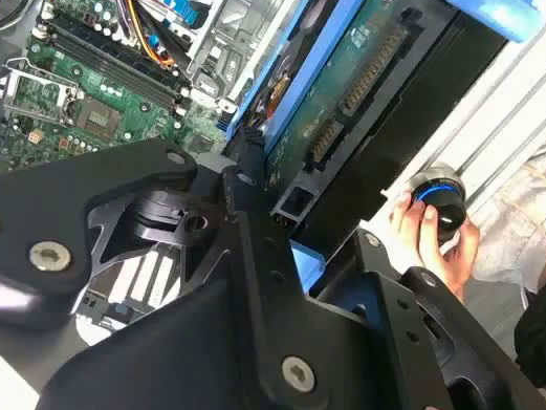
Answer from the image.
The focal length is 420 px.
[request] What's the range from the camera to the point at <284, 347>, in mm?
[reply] Roughly 66 millimeters from the viewpoint.
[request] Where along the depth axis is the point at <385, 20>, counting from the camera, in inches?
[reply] Maybe 4.0 inches.
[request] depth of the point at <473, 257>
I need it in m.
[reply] Close to 0.514 meters.
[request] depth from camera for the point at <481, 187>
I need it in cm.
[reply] That's 50.9 centimeters.
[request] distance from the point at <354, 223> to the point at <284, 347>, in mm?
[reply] Approximately 64 millimeters.
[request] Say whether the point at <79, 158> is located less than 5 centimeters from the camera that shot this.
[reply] no
